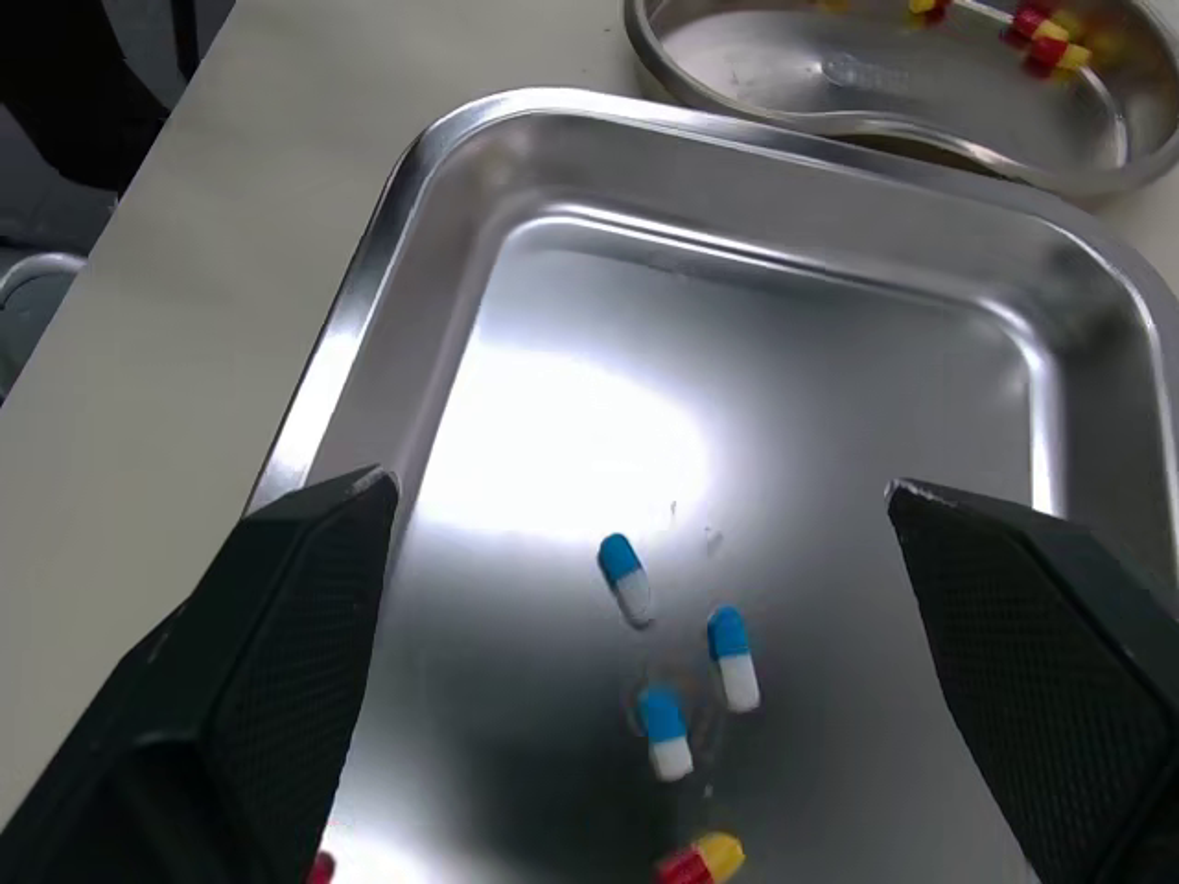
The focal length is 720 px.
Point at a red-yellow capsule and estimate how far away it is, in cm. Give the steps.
Pixel: (699, 859)
Edge pixels: (667, 857), (745, 857)
Apparent size = 745 - 667 = 78 px
True size ≈ 1.6 cm
Distance from the camera = focal length · true size / apparent size = 720 · 1.6 / 78 = 14.8 cm
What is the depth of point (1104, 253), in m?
0.194
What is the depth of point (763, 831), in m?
0.154
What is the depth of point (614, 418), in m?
0.190
